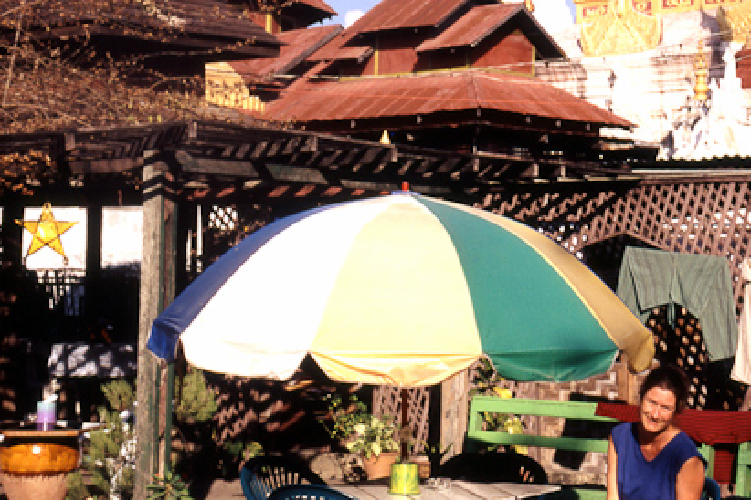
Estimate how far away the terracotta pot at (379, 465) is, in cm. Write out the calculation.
Edges: (362, 465), (398, 458)
Physical size ~ 34.4 cm
Apparent size = sqrt((398 - 362)**2 + (465 - 458)**2) = 37 px
Focal length ~ 1340 px
Distance = focal length * physical size / apparent size = 1340 * 34.4 / 37 = 1245.8 cm
